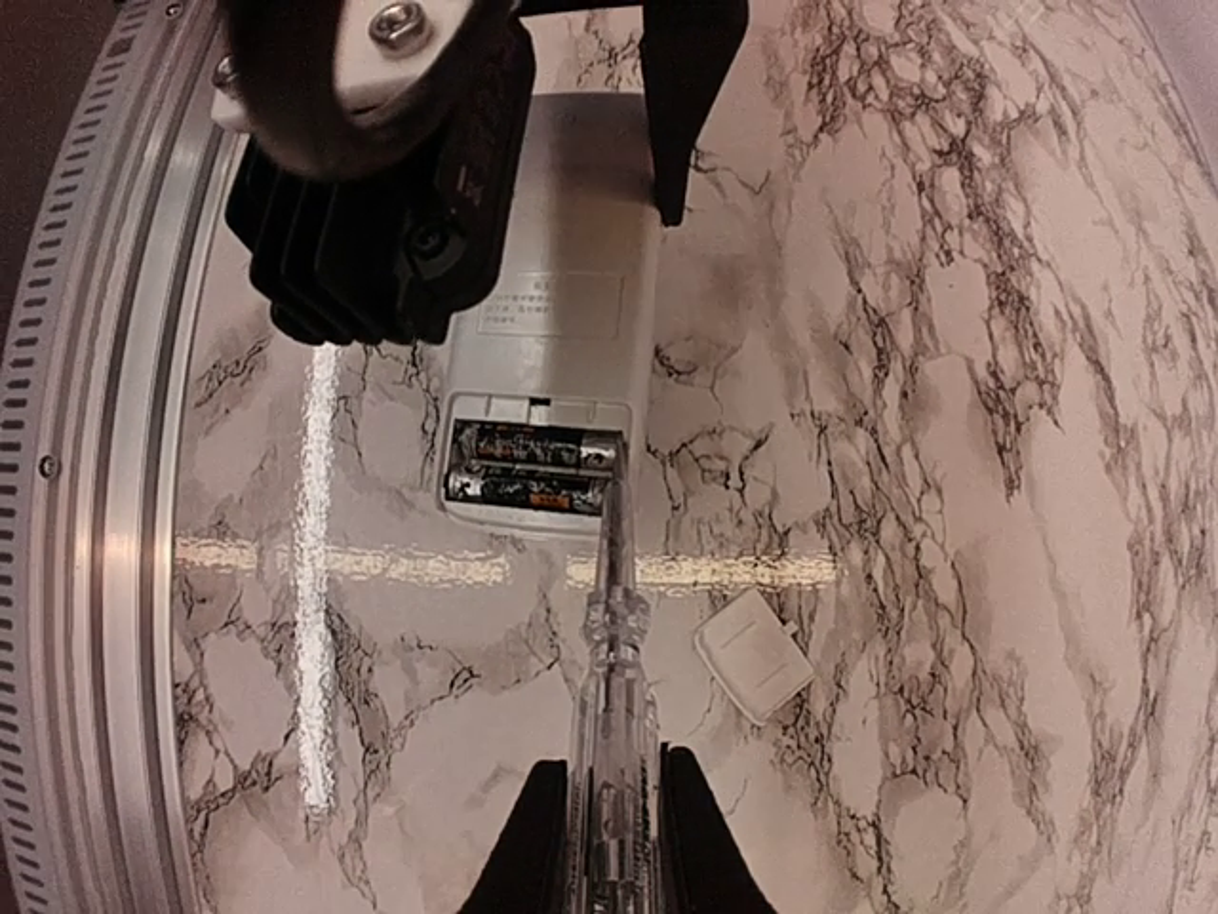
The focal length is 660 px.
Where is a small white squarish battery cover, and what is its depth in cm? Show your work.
Position in the image: (746, 648)
Opposite edges: (721, 683), (791, 627)
Size in pixels = √((791 - 721)² + (683 - 627)²) = 90 px
Real size ≈ 3.6 cm
Distance = focal length × real size / size in pixels = 660 × 3.6 / 90 = 26.4 cm
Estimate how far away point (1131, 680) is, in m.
0.268
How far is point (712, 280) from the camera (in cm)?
27.7
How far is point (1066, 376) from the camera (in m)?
0.290
